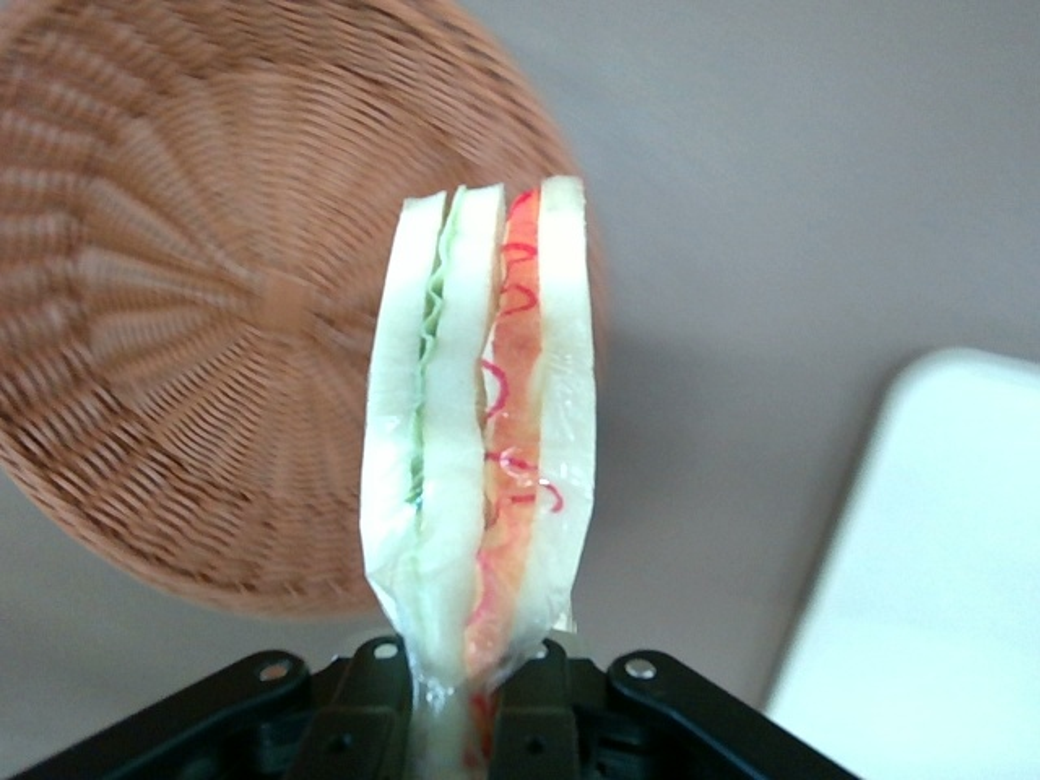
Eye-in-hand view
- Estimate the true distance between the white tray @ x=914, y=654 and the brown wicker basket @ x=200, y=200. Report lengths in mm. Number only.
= 453
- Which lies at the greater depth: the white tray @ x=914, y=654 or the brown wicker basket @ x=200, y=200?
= white tray
